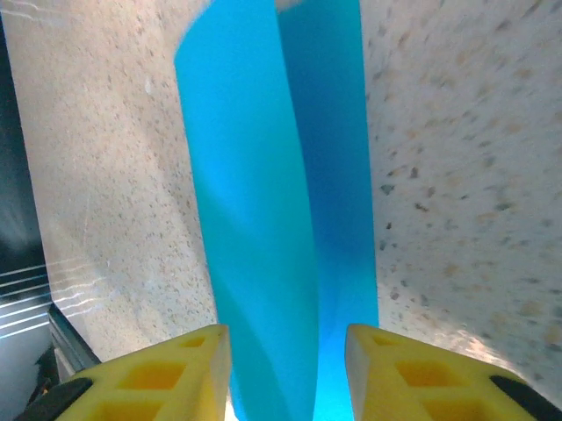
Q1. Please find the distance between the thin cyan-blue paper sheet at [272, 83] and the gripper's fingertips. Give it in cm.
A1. 9.3

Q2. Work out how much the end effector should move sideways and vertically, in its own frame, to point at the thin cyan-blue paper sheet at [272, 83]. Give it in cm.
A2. left: 0.5; up: 5.9

